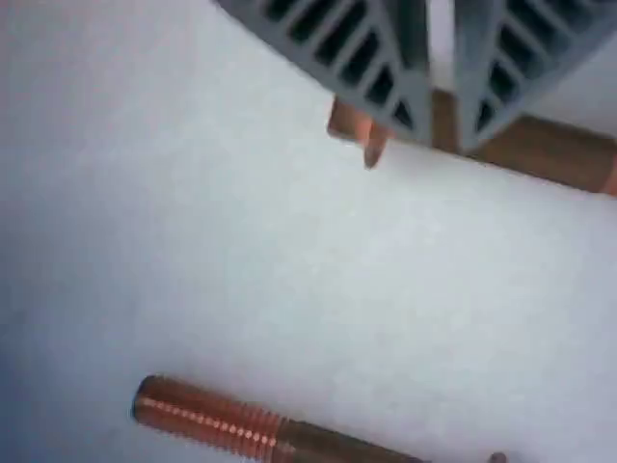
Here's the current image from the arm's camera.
depth at the surface at [266, 403]: 154mm
